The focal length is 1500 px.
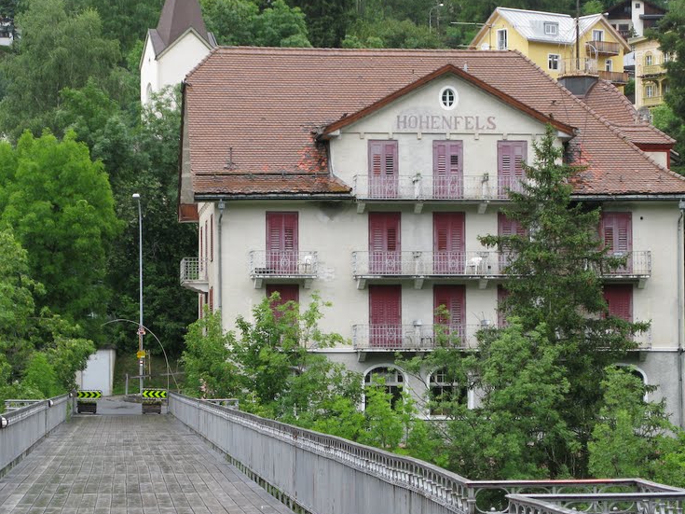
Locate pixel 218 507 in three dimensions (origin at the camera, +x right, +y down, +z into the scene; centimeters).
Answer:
(-161, 325, 1934)

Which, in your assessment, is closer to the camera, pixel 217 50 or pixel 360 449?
pixel 360 449

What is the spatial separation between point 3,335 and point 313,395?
22.9 meters

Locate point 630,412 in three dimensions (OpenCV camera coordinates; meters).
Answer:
(7.42, 4.01, 38.74)

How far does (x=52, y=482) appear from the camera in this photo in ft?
79.0

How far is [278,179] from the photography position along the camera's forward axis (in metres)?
49.6

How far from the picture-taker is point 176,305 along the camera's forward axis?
7651 cm

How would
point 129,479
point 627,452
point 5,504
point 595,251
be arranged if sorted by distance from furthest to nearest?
point 595,251 → point 627,452 → point 129,479 → point 5,504

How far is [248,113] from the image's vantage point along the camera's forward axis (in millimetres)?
52787

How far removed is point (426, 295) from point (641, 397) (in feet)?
34.2

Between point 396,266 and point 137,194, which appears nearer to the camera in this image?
point 396,266

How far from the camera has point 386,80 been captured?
54.6 m

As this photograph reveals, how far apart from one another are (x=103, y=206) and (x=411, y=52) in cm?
2301

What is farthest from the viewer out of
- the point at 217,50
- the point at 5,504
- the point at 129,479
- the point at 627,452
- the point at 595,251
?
the point at 217,50

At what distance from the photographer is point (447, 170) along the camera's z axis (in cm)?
5046

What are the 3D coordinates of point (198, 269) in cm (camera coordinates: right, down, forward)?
(-536, 45, 5590)

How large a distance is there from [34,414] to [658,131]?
31.7 metres

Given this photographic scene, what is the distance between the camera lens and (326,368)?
3557 cm

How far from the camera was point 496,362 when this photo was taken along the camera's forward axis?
38.5m

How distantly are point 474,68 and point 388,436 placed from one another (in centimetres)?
2643

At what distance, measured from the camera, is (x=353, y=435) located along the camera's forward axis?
31876 mm

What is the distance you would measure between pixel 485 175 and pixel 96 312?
30524 mm
